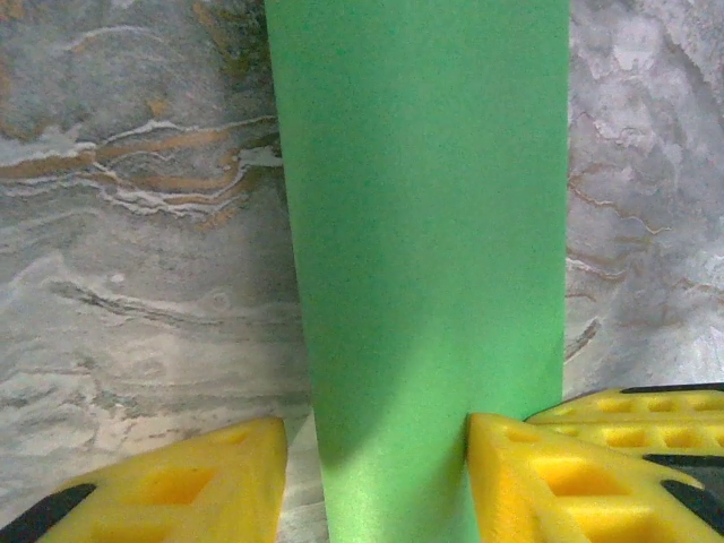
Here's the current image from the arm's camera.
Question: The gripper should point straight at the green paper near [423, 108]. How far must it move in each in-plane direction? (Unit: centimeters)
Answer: Right: 0.8 cm; up: 6.5 cm.

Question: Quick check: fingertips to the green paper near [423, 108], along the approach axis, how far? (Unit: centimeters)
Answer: About 0.9 cm.

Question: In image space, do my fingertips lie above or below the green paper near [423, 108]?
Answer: Below.

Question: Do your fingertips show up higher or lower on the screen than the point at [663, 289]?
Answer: Lower.

